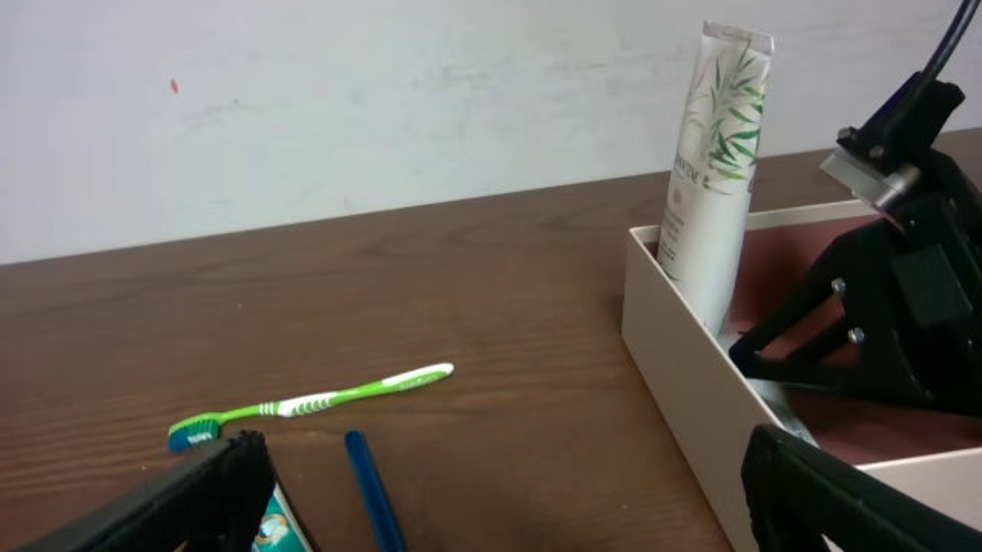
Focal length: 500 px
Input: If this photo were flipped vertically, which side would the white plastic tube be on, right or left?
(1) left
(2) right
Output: (2)
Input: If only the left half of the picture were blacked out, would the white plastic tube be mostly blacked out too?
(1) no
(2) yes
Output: (1)
